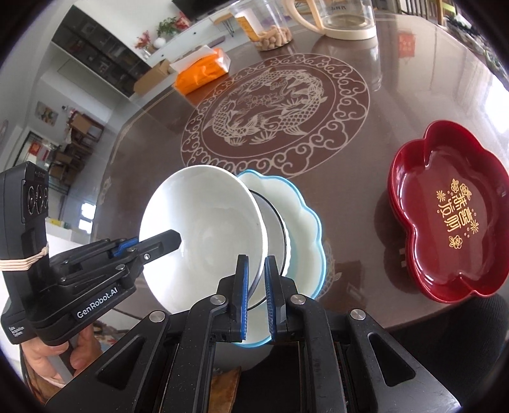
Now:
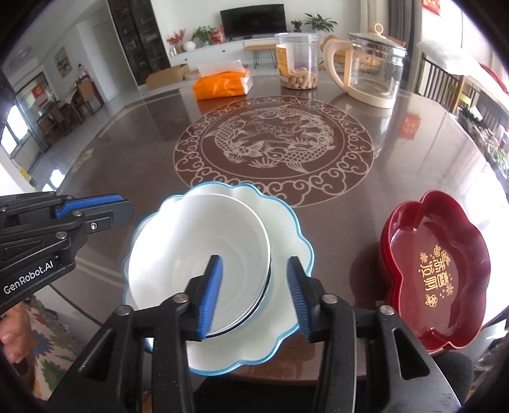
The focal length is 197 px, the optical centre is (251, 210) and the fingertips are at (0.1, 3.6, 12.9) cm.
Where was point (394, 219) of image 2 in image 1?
[398, 165]
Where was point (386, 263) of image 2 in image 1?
[397, 214]
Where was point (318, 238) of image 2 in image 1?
[331, 199]
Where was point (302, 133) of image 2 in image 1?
[291, 94]
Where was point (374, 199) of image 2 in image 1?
[379, 141]
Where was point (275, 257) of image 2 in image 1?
[291, 228]
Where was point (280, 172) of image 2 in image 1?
[280, 141]
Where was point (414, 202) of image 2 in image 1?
[416, 140]
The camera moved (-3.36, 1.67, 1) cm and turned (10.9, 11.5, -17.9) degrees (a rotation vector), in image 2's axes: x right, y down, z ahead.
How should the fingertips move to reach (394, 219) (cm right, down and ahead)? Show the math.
Same point in image 1: (398, 165)
Lens distortion: large, but it has little effect on this depth
With the camera's turn undone = (398, 165) rotated by (-10.9, -11.5, 17.9) degrees = (344, 241)
Disparity in x = 344 - 394 = -50 px
Pixels from centre = 344 - 251 = 93 px
Depth = (focal length · move right - pixels from centre · move ahead) / disparity = (197 · (-3.36) - 93 · 1) / (-50) = (-661.92 - 93) / (-50) = -754.92 / (-50) = 15.1 cm
Right of the camera ≈ 13.6 cm
Down from the camera ≈ 0.9 cm
Offset = (right, down, depth) - fingertips = (13.6, 0.9, 15.1) - (0.1, 3.6, 12.9) = (13.5, -2.7, 2.2) cm
Between the fingers? no
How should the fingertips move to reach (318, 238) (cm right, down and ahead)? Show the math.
Same point in image 1: (331, 199)
Lens distortion: small
With the camera's turn undone = (331, 199) rotated by (-10.9, -11.5, 17.9) degrees = (283, 254)
Disparity in x = 283 - 318 = -35 px
Pixels from centre = 283 - 251 = 32 px
Depth = (focal length · move right - pixels from centre · move ahead) / disparity = (197 · (-3.36) - 32 · 1) / (-35) = (-661.92 - 32) / (-35) = -693.92 / (-35) = 19.8 cm
Right of the camera ≈ 7.1 cm
Down from the camera ≈ 3.0 cm
Offset = (right, down, depth) - fingertips = (7.1, 3.0, 19.8) - (0.1, 3.6, 12.9) = (7.0, -0.6, 6.9) cm
Between the fingers? no
